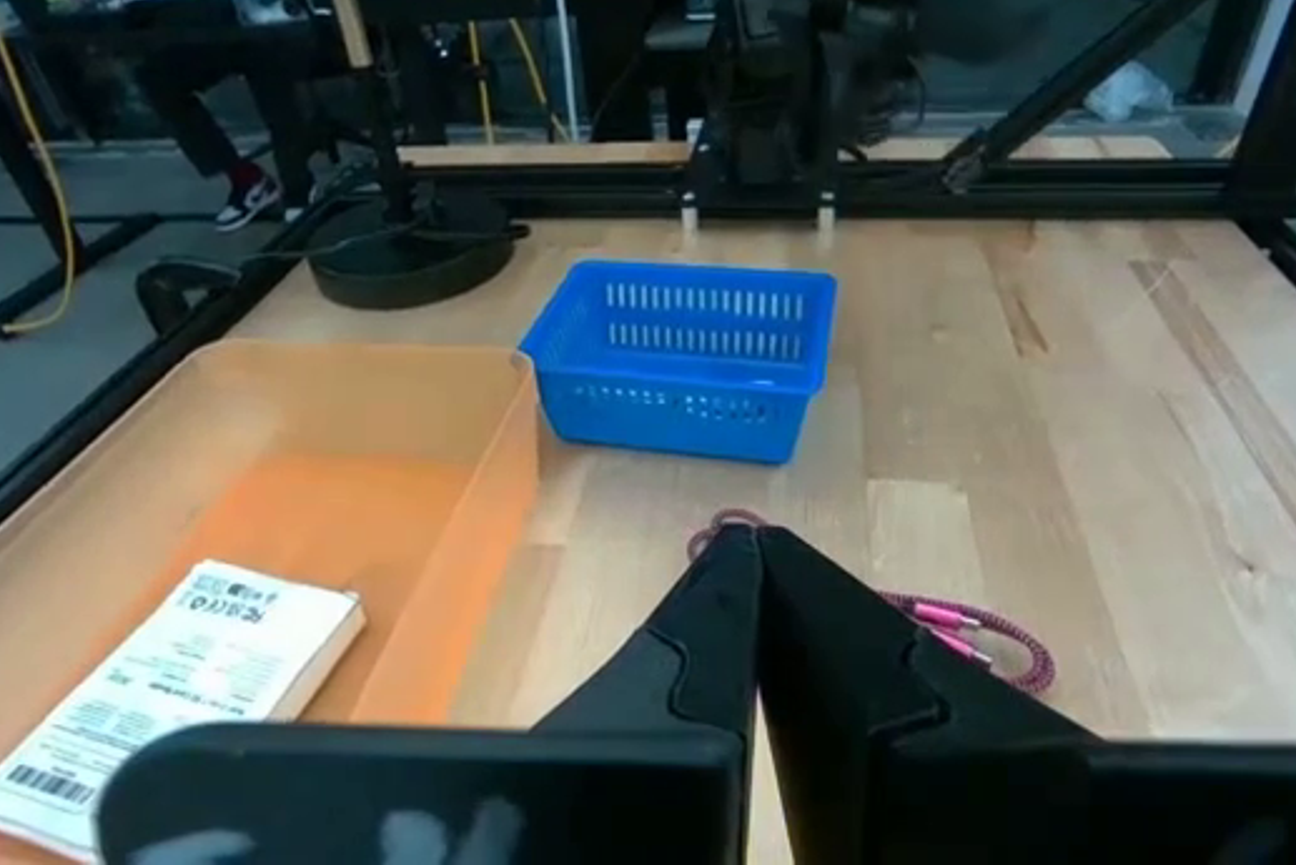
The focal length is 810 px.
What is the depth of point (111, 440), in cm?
36.8
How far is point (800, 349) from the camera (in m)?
0.475
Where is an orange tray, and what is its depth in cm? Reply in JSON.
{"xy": [322, 465], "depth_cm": 44.0}
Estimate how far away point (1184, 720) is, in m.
0.294
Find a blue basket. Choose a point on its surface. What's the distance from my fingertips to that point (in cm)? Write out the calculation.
Where the fingertips would meet: pixel (729, 564), depth ≈ 11.0 cm
Blue basket: pixel (678, 349), depth ≈ 49.6 cm
Forward = object depth - fingertip depth = 49.6 - 11.0 = 38.6 cm
Right of the fingertips ≈ 0.4 cm
Down from the fingertips ≈ -6.3 cm
Distance = √(forward² + right² + down²) = √(38.6² + 0.4² + (-6.3)²) = 39.1 cm
